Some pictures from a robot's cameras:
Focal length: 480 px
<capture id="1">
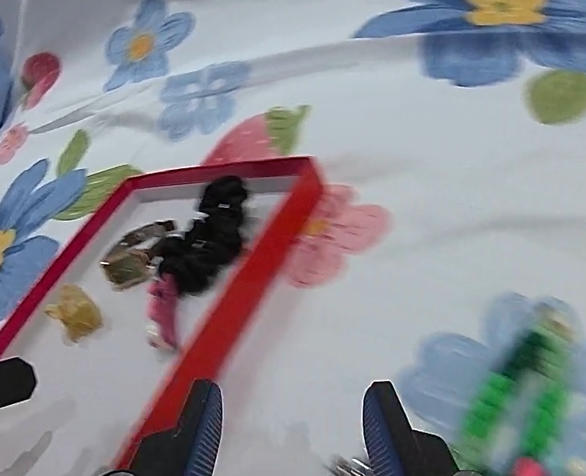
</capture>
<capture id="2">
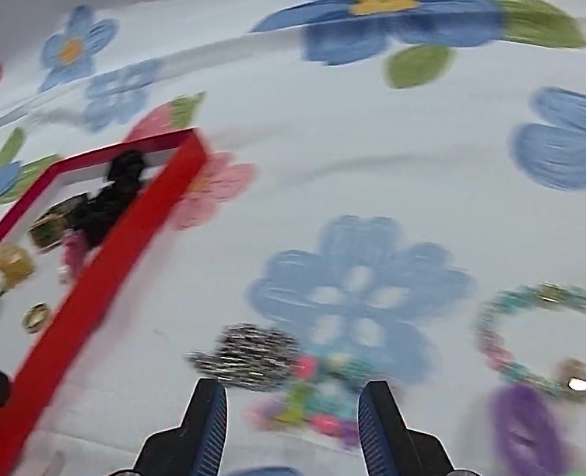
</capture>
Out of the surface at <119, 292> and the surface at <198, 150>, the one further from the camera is the surface at <198, 150>.
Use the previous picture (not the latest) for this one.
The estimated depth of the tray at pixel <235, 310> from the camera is 25.2 cm.
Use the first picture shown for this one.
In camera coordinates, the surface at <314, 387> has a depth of 21.9 cm.
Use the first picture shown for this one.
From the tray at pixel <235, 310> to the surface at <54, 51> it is 62.1 cm.
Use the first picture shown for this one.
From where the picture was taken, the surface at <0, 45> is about 67.8 cm away.
